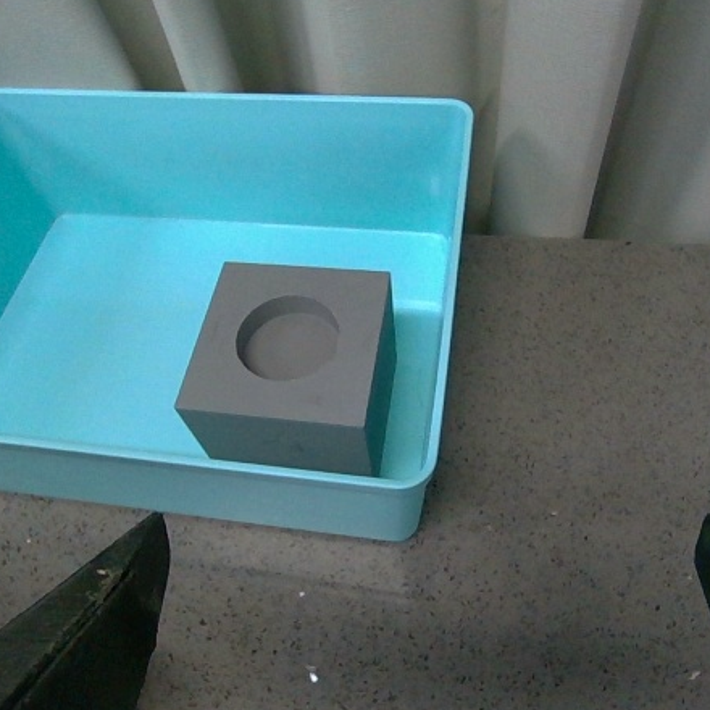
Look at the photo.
[request] side-to-side offset of the cube at (289,378) from fingertips
[reply] Left by 4.6 centimetres.
[request] Quick check: fingertips to the blue box at (34,278), along the approach axis, how far?
[reply] Roughly 35.3 centimetres.
[request] hmm, the blue box at (34,278)... left of my hand or right?
[reply] Left.
[request] distance camera the cube at (289,378)
[reply] Roughly 30.8 centimetres.
